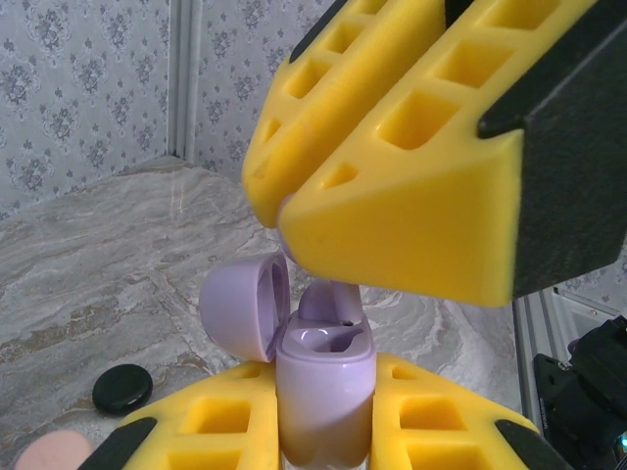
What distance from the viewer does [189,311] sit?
1.500ft

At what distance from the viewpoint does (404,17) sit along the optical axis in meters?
0.08

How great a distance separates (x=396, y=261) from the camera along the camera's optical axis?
0.07 m

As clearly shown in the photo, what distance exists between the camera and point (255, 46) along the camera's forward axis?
700 millimetres

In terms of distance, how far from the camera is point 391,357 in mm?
85

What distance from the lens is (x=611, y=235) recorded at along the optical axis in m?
0.07

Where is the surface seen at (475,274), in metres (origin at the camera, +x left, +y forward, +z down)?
(-0.026, 0.063, 0.006)

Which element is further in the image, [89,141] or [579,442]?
[89,141]

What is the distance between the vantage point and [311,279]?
557mm

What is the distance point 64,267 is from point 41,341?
0.12 metres

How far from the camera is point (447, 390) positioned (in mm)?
71

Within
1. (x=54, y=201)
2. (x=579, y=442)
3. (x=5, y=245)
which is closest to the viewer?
(x=579, y=442)

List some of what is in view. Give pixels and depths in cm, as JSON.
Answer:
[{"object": "marble table", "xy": [88, 264], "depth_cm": 48.4}, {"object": "lilac charging case", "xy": [321, 421], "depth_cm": 6.9}, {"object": "pink disc", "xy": [54, 452], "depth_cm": 28.7}, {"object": "lilac earbud", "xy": [328, 302], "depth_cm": 8.7}, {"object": "black disc", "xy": [123, 386], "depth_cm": 34.3}]

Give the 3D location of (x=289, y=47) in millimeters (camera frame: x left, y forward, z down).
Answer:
(51, 680, -335)

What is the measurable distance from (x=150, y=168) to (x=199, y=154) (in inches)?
5.71

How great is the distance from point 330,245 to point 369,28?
47 mm

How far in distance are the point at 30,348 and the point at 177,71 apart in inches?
22.52

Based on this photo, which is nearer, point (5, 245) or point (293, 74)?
point (293, 74)
